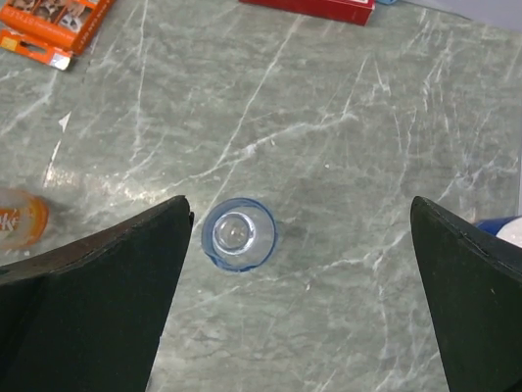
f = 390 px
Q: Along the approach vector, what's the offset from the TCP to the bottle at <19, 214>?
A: 12.5 centimeters
